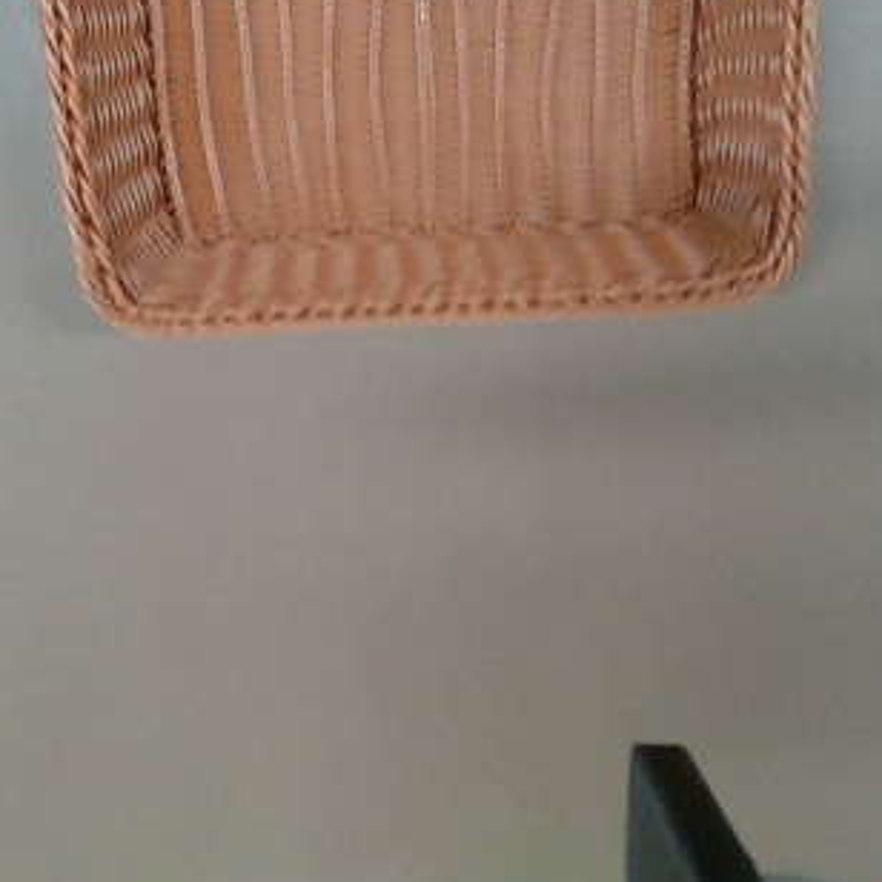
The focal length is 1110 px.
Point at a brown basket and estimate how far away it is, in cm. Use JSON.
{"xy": [428, 35], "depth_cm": 55.0}
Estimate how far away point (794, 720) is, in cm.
65.0
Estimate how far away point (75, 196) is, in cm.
51.1
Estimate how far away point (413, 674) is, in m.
0.64
